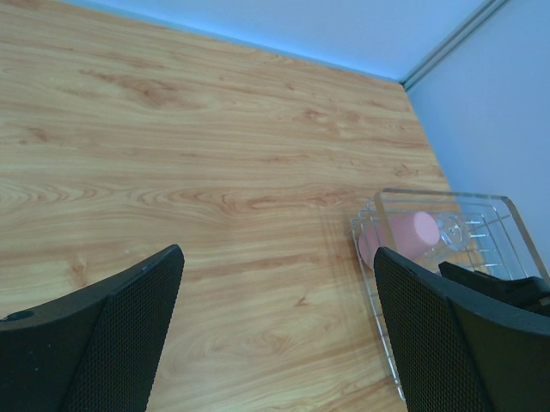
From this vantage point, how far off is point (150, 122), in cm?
48.5 centimetres
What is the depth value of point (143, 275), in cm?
10.6 centimetres
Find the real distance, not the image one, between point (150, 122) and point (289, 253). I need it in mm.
280 millimetres
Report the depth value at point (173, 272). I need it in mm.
135 millimetres
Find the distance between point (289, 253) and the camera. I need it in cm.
50.6 centimetres
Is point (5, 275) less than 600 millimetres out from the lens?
yes
